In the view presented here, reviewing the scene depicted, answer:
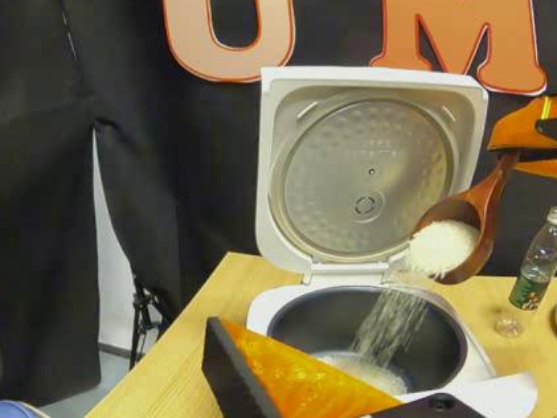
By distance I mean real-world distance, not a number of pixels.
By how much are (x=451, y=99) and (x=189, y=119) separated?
0.69m

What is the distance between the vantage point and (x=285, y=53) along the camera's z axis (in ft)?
2.62

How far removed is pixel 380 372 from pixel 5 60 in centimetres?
88.3

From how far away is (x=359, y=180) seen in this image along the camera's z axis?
45.3 centimetres

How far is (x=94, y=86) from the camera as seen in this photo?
932 millimetres

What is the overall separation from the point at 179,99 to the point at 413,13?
58.0 centimetres

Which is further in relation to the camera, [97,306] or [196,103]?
[97,306]

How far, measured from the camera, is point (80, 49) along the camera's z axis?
34.89 inches

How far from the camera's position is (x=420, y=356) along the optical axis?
17.75 inches

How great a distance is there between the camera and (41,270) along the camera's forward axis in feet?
2.87

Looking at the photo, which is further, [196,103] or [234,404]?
[196,103]

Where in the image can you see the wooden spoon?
(462, 216)

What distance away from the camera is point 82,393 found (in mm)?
1247

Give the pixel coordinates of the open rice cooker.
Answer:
[369,312]

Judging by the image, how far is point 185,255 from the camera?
1.19 meters

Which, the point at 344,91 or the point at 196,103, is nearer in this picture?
the point at 344,91

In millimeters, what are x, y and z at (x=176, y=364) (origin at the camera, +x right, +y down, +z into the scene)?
(-125, 254, 562)

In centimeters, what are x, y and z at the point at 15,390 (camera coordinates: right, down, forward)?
(-66.3, 62.1, 92.9)

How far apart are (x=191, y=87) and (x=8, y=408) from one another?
110.1 centimetres
